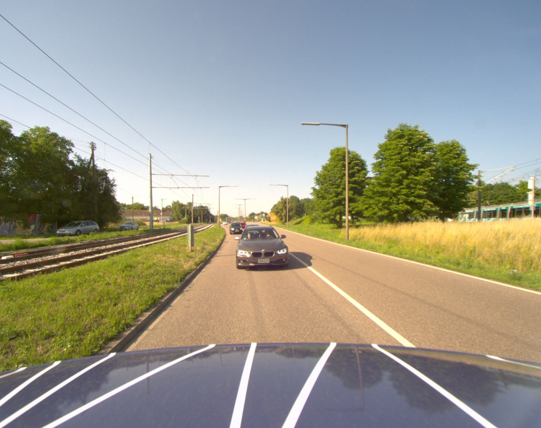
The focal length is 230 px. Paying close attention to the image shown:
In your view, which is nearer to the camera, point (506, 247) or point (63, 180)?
point (506, 247)

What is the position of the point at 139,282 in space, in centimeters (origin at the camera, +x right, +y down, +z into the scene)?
(-312, 162, 528)

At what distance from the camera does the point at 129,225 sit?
1348 inches

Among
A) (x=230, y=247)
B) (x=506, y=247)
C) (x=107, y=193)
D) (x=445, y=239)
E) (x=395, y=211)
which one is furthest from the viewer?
(x=107, y=193)

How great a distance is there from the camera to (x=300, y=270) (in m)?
8.04

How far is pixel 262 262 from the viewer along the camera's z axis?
298 inches

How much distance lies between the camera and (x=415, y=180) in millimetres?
24726

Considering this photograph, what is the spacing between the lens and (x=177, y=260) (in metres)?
8.43

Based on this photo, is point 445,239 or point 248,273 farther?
point 445,239

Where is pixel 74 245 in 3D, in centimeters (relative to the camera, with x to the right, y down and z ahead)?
(-1249, 199, 1400)

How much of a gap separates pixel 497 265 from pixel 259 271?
7500 millimetres

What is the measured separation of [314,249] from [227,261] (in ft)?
20.4

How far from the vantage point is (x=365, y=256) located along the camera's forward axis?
1125cm

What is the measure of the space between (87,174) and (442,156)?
4179 cm

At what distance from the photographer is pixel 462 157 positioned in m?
26.8

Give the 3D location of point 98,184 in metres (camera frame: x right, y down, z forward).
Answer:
(-23.65, -4.02, 30.83)

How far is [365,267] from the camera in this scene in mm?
8580

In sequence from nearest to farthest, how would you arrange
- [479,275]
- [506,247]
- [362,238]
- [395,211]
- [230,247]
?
[479,275]
[506,247]
[230,247]
[362,238]
[395,211]

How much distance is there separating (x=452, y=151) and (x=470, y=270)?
26.7m

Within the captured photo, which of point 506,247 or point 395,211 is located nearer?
point 506,247

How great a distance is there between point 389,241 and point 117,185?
3443cm

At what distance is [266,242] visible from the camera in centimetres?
876

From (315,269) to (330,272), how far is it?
0.69 m
